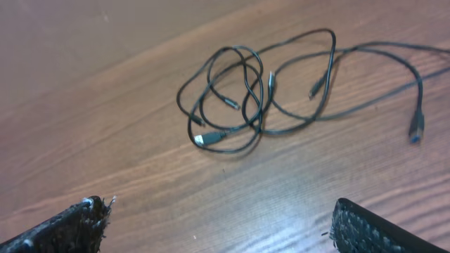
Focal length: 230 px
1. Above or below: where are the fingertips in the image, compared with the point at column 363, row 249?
The fingertips appear above the point at column 363, row 249 in the image.
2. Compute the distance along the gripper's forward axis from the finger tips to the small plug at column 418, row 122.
0.171 m in the pointing direction.
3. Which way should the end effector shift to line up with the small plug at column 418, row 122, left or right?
Confirmed: right.
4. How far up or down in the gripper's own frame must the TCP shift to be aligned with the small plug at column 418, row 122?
The gripper should go 0.035 m down.
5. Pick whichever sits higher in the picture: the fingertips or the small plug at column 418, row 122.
The small plug at column 418, row 122 is higher in the picture.
